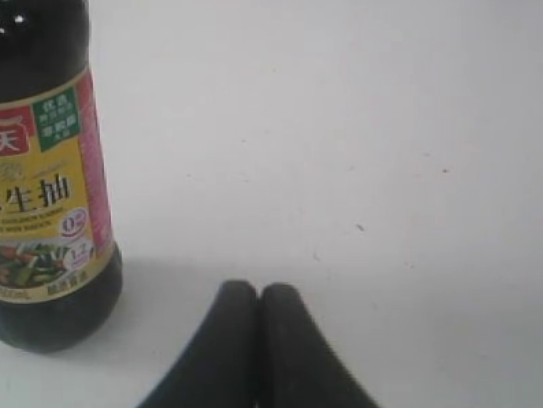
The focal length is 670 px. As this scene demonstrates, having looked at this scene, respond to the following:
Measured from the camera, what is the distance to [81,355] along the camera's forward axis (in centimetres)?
31.0

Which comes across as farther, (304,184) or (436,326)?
(304,184)

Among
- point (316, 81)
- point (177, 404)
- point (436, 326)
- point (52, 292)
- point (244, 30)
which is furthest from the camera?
point (244, 30)

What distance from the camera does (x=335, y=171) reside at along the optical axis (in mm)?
416

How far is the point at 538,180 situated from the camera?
41.4 cm

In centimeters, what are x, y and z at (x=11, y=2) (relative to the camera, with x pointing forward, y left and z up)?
(20.4, 8.0, 6.2)

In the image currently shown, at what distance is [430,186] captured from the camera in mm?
406

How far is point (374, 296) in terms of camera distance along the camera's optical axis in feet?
1.118

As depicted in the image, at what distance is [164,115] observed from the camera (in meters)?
0.459

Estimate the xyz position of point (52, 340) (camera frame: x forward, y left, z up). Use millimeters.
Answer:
(294, 94, -58)

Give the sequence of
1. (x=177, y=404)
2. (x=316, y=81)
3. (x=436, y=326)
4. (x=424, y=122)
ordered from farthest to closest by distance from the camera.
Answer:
(x=316, y=81)
(x=424, y=122)
(x=436, y=326)
(x=177, y=404)

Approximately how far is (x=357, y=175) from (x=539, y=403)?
0.164 m

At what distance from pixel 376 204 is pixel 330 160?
4.8 cm

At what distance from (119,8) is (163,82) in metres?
0.139

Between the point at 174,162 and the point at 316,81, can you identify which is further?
the point at 316,81

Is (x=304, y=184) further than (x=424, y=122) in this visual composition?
No

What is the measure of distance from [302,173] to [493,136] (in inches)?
5.27

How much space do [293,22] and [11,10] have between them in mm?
393

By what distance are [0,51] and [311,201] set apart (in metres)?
0.220

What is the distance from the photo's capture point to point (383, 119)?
1.507 ft

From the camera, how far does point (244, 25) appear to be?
22.28 inches

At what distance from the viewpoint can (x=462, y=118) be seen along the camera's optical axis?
46.3cm

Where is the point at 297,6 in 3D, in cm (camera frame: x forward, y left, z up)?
(59.9, -2.4, 17.9)
